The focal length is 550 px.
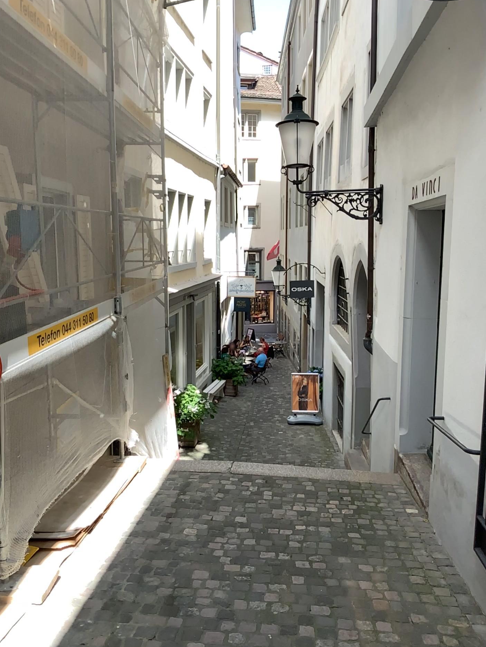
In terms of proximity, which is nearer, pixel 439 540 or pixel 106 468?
pixel 439 540

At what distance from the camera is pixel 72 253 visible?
13.3 feet

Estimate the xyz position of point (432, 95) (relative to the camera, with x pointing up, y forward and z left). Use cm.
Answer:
(157, 381, -131)

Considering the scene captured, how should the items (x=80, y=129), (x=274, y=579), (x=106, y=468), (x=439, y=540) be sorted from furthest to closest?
1. (x=106, y=468)
2. (x=80, y=129)
3. (x=439, y=540)
4. (x=274, y=579)

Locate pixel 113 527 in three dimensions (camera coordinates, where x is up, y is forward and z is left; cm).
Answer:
(-146, 393, 92)

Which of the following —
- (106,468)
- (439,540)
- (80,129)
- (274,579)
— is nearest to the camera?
(274,579)

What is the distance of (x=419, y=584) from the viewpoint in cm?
318

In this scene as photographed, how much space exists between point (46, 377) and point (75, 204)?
4.37ft

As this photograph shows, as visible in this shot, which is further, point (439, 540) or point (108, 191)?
point (108, 191)

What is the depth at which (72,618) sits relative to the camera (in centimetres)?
278

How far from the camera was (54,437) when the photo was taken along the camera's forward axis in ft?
11.9

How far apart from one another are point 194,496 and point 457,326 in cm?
259

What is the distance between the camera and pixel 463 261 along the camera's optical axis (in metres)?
3.39

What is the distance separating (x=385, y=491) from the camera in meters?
4.80

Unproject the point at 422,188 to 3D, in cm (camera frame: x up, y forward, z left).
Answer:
(106, 434, -141)

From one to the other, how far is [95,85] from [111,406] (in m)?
2.71

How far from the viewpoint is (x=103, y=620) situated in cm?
277

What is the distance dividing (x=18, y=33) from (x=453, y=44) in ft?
8.32

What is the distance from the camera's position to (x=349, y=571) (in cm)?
332

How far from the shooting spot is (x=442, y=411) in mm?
3685

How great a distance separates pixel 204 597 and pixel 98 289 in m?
2.67

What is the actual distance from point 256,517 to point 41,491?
164cm
